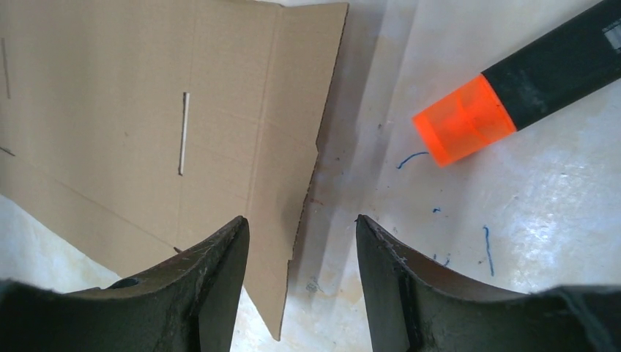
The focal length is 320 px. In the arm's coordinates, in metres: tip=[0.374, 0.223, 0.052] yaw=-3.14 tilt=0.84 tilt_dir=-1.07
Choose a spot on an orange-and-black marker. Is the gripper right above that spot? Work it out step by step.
Orange-and-black marker: at (565, 65)
Spot straight below the gripper: (331, 206)
Gap right in the picture ≈ 0.096 m
Gap up in the picture ≈ 0.067 m
Picture right, in the arm's axes = (cos(yaw), sin(yaw)) = (cos(-3.14), sin(-3.14)) = (-1.000, -0.002)
Picture up, in the arm's axes = (-sin(yaw), cos(yaw)) = (0.002, -1.000)
Move = gap right × picture right + gap up × picture up = 0.096 × (-1.000, -0.002) + 0.067 × (0.002, -1.000) = (-0.096, -0.067) m
Target = tip + move = (0.374, 0.223) + (-0.096, -0.067) = (0.278, 0.156) m
Length of the move = √((-0.096)² + (-0.067)²) = 0.117 m
Lined up (within 0.02 m)? 0.117 ≥ 0.02, so no
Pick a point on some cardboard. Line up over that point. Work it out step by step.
Cardboard: at (106, 59)
Spot straight below the gripper: (331, 206)
Gap right in the picture ≈ -0.191 m
Gap up in the picture ≈ 0.096 m
Picture right, in the arm's axes = (cos(yaw), sin(yaw)) = (cos(-3.14), sin(-3.14)) = (-1.000, -0.002)
Picture up, in the arm's axes = (-sin(yaw), cos(yaw)) = (0.002, -1.000)
Move = gap right × picture right + gap up × picture up = -0.191 × (-1.000, -0.002) + 0.096 × (0.002, -1.000) = (0.191, -0.096) m
Target = tip + move = (0.374, 0.223) + (0.191, -0.096) = (0.565, 0.127) m
Length of the move = √(0.191² + (-0.096)²) = 0.214 m
Lined up before moving (within 0.02 m)? 0.214 ≥ 0.02, so no
